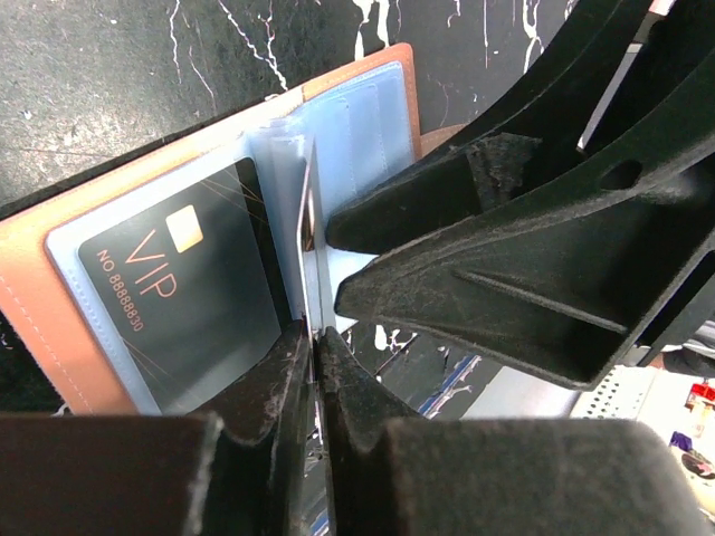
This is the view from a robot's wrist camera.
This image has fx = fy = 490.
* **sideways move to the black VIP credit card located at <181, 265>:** left: 3.6 cm
